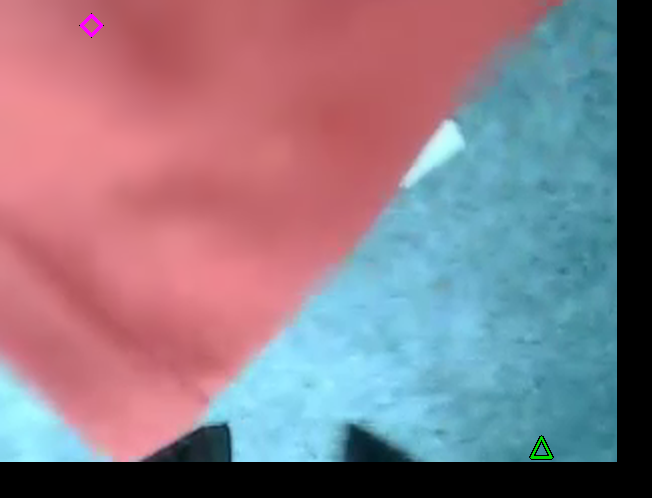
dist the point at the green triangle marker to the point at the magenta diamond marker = 13.6 centimetres
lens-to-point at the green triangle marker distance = 21.0 centimetres
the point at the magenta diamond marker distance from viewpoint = 15.8 centimetres
